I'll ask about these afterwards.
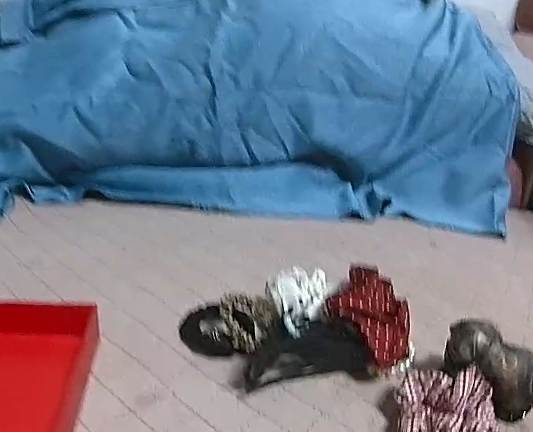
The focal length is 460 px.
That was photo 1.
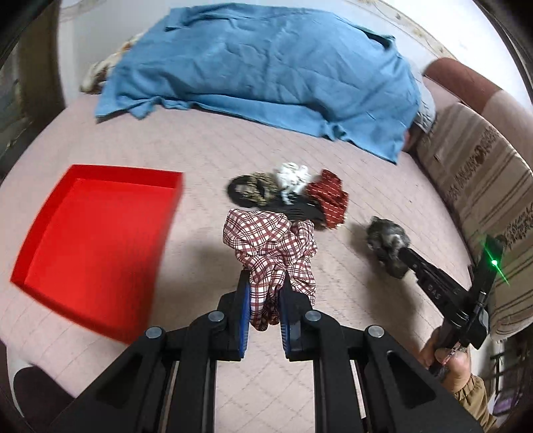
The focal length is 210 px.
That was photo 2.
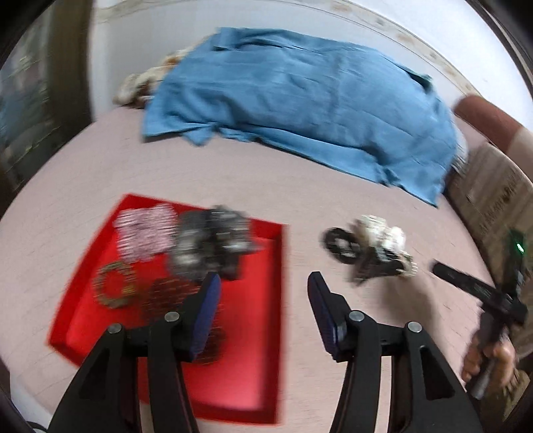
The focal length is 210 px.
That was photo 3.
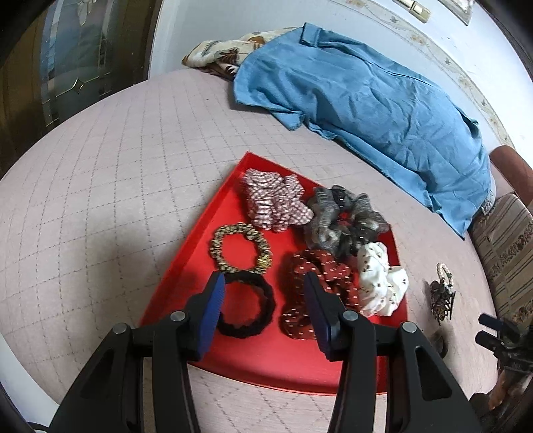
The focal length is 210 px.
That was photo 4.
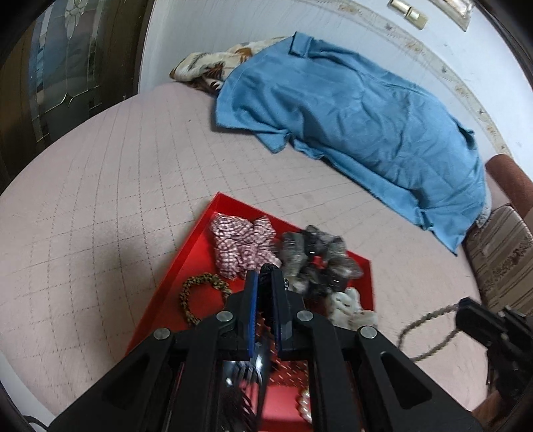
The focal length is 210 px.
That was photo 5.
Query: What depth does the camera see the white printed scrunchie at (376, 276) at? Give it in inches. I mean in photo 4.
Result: About 6.6 inches
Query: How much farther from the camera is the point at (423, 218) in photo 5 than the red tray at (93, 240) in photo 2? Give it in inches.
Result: 12.7 inches
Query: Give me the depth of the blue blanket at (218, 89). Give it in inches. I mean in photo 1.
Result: About 24.5 inches
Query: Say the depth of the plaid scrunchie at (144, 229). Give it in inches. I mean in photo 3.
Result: About 8.4 inches
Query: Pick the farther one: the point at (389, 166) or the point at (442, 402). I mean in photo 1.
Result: The point at (389, 166)
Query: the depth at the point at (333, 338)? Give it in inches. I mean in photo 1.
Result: About 13.2 inches
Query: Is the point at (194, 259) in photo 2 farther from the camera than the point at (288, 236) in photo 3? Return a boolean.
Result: False
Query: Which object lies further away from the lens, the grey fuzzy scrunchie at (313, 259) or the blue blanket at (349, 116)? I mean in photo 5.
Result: The blue blanket
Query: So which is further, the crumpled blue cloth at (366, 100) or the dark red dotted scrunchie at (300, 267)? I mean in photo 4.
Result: The crumpled blue cloth
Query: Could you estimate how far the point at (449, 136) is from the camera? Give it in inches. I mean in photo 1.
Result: About 27.8 inches
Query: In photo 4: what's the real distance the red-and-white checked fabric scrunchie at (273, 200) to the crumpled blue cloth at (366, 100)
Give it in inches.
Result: About 18.4 inches
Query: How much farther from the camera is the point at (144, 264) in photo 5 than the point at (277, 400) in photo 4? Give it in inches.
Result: 2.8 inches
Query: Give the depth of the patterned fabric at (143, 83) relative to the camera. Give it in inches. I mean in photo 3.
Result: About 17.9 inches
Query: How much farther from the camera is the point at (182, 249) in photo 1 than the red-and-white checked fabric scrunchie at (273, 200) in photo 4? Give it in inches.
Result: 11.4 inches
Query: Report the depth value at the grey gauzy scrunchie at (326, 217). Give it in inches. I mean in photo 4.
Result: About 8.3 inches
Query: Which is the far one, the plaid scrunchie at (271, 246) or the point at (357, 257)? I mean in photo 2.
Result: The point at (357, 257)
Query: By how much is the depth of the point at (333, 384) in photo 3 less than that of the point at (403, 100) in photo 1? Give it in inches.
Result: 19.5 inches
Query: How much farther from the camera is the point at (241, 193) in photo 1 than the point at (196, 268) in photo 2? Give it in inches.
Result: 15.8 inches
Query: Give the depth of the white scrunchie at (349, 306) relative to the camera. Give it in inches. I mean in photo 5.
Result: About 7.5 inches
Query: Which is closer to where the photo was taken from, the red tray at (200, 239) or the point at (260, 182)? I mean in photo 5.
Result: The red tray at (200, 239)
